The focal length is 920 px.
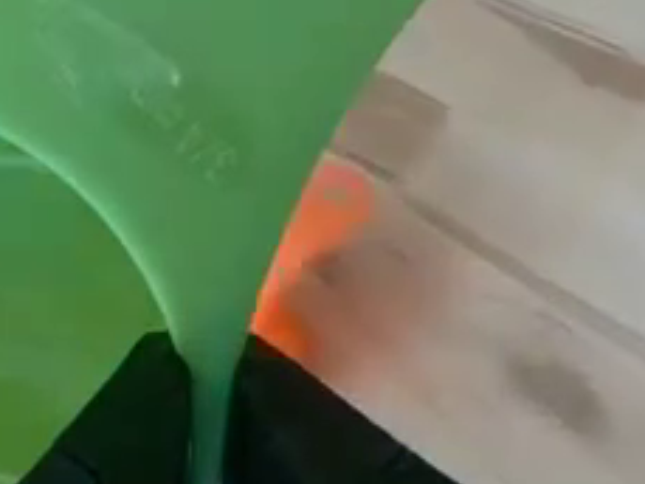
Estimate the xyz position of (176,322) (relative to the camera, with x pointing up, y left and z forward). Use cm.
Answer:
(-0.8, 1.5, 9.5)

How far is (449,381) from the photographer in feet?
1.177

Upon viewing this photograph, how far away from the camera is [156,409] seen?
82 millimetres

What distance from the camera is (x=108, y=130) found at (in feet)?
0.318

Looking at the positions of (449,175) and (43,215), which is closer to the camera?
(43,215)

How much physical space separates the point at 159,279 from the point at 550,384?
266 mm

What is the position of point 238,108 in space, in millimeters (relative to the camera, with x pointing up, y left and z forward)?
(16, 10, 107)

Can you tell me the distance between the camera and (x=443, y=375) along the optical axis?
1.183 ft

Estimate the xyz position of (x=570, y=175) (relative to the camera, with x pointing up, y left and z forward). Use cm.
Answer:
(2.4, -8.7, 35.7)

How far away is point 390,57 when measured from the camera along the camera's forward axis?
0.413 meters

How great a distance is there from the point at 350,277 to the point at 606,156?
10.7 cm

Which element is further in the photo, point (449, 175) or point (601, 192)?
point (449, 175)

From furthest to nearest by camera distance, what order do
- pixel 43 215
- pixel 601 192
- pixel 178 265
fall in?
pixel 601 192 → pixel 43 215 → pixel 178 265

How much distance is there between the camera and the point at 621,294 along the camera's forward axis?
0.337 metres

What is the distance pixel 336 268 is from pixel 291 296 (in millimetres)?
24

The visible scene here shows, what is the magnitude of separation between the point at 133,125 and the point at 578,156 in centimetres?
28.3

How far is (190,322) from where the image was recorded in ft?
0.314

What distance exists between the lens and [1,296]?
127 mm

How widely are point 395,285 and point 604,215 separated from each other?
0.081 m

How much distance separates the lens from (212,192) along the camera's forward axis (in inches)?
4.01

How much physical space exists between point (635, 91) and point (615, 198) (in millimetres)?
40

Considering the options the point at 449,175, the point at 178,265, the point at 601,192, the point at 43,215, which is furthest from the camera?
the point at 449,175
